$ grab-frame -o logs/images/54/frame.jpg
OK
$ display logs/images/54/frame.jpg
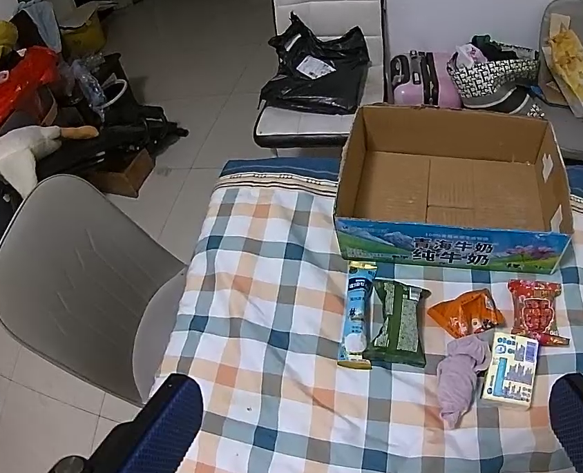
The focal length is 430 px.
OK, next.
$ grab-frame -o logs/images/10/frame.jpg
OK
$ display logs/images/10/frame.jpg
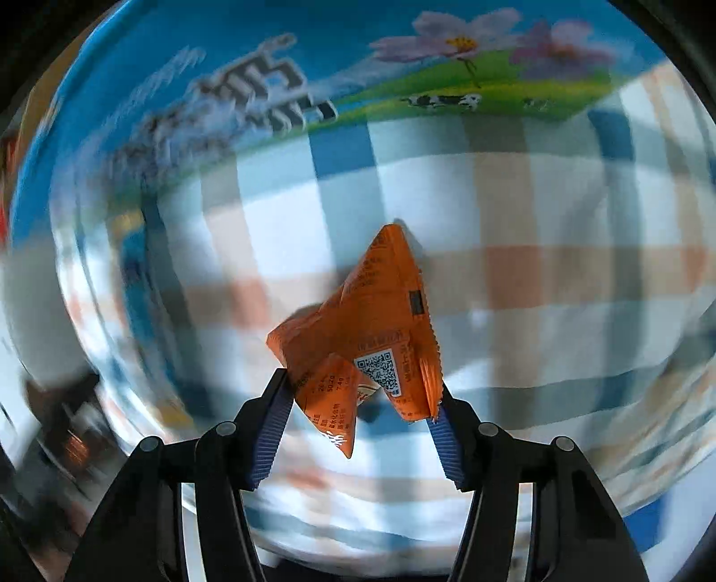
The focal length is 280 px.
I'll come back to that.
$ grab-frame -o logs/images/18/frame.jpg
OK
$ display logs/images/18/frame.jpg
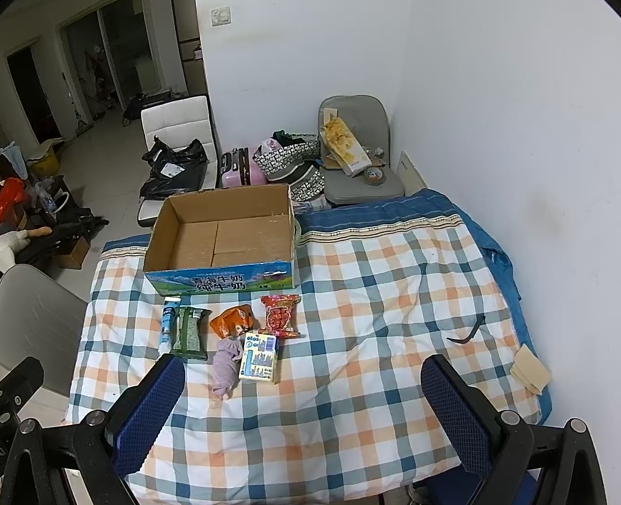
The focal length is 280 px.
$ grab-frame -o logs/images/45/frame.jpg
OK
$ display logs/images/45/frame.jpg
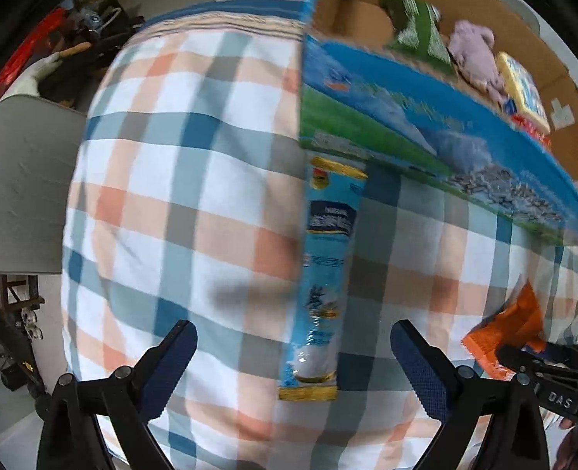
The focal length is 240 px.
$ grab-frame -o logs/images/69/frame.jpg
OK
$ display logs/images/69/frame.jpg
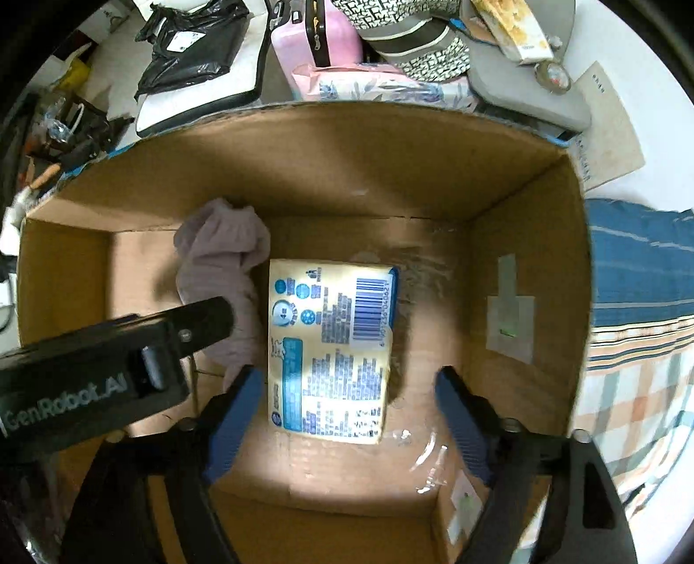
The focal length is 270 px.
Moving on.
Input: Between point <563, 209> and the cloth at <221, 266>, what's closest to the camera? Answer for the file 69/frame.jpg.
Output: Point <563, 209>.
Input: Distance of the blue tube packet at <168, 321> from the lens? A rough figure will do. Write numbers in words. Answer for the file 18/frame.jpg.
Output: Fifty-five centimetres.
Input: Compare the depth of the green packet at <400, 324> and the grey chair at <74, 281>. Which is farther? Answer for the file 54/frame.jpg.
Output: The grey chair.
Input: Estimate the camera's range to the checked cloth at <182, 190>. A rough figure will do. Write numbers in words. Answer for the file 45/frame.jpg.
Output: Sixteen centimetres.
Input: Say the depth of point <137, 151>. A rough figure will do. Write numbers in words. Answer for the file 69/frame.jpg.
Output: Seven centimetres.
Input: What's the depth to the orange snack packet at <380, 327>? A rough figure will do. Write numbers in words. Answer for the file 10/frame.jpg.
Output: Nine centimetres.
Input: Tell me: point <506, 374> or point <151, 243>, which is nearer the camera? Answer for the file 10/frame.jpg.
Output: Point <506, 374>.
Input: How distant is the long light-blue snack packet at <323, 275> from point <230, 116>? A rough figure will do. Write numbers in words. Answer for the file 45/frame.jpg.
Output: Fourteen centimetres.
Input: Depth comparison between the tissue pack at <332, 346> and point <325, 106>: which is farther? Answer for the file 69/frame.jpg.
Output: The tissue pack at <332, 346>.
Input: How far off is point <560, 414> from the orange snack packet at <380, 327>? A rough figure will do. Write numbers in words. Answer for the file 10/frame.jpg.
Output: Thirteen centimetres.
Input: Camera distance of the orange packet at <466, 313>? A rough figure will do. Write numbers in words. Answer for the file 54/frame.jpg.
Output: Fifty-two centimetres.
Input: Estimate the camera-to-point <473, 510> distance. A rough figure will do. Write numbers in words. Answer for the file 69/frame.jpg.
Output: Ten centimetres.
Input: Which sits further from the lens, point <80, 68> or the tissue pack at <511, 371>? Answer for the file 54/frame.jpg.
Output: Point <80, 68>.
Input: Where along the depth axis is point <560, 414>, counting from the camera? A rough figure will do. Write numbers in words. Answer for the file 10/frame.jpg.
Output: Twelve centimetres.
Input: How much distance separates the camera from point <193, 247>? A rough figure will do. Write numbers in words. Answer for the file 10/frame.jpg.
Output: Fourteen centimetres.
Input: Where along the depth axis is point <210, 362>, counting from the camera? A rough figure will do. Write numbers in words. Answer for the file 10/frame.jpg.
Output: Sixteen centimetres.
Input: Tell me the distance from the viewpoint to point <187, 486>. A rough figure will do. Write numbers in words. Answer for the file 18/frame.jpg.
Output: Thirty-four centimetres.
